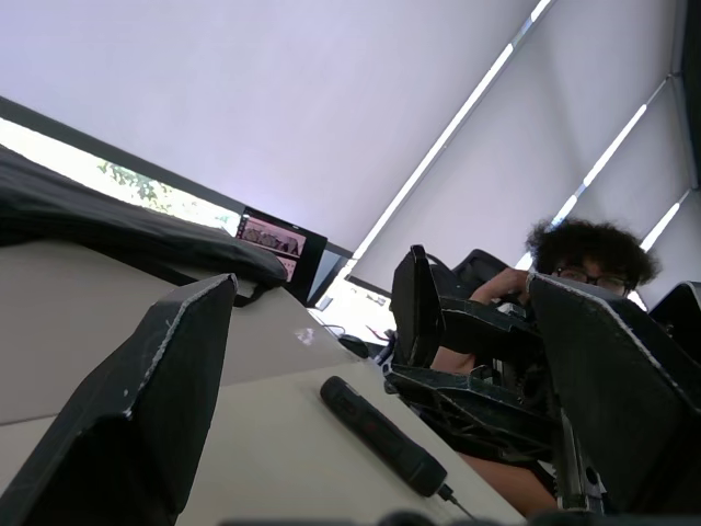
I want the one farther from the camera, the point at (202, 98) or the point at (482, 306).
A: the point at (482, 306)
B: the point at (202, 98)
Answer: B
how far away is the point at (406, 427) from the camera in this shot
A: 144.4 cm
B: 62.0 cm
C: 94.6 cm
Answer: B
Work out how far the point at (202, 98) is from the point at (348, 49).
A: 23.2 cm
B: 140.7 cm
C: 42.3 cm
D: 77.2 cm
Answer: C
